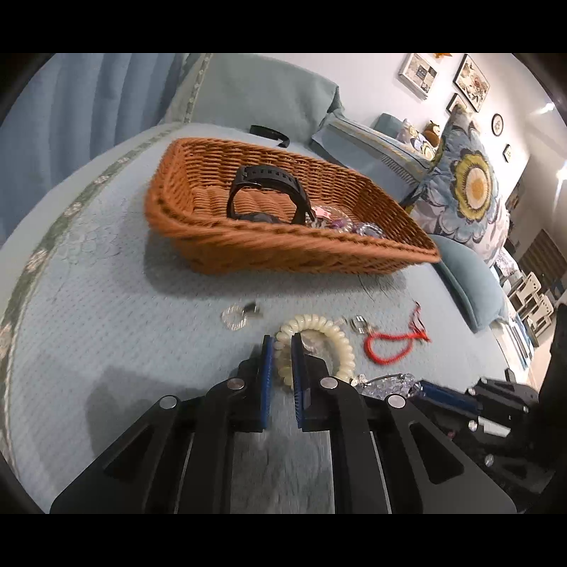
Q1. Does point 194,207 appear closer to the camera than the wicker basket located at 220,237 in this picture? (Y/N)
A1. N

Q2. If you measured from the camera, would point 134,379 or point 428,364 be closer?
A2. point 134,379

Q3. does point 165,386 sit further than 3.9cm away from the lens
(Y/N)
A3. Y

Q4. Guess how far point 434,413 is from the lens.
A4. approx. 8.9cm

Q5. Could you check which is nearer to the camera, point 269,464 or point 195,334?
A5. point 269,464

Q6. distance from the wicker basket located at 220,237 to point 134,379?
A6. approx. 8.9cm

